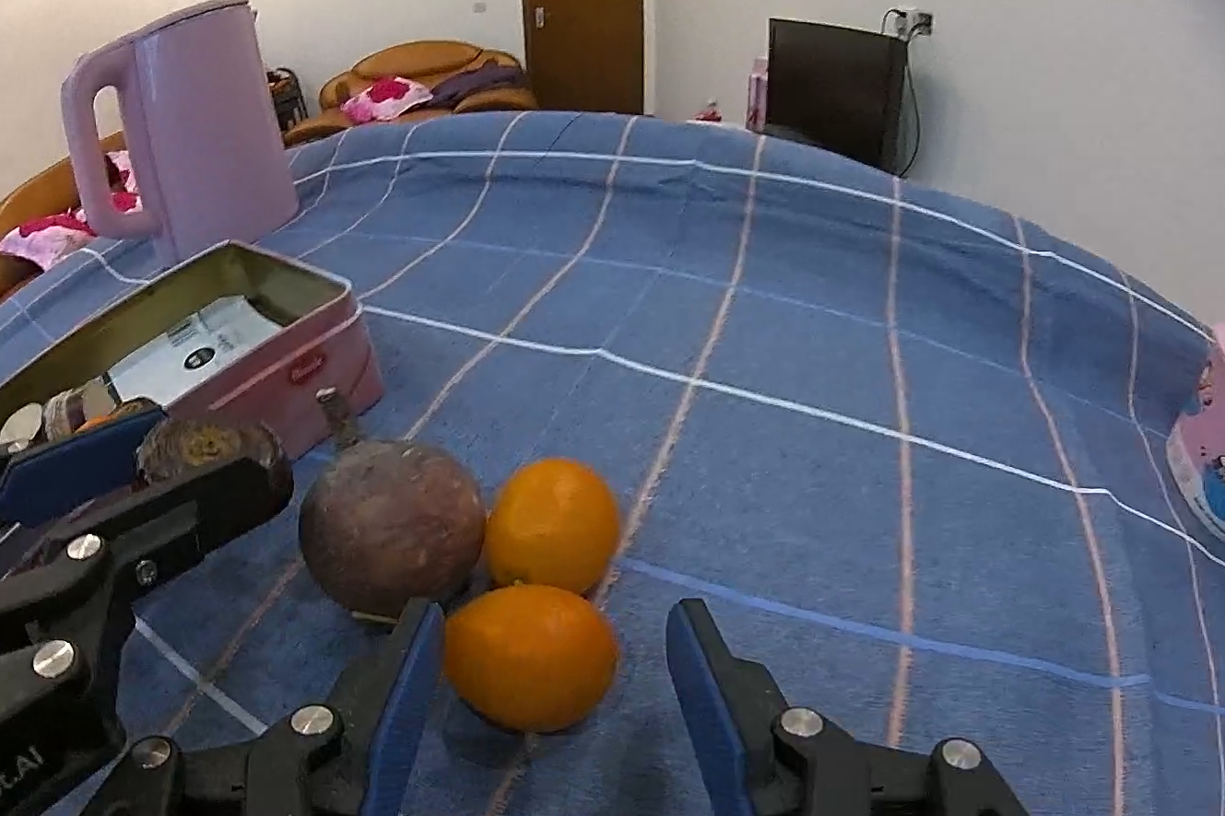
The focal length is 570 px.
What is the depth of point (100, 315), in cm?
22.0
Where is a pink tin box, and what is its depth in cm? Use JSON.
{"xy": [322, 347], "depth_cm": 18.8}
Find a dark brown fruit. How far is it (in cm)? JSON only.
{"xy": [394, 518], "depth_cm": 12.7}
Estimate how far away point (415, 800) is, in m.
0.114
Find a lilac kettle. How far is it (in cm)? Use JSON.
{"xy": [188, 82], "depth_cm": 28.3}
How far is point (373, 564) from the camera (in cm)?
12.6
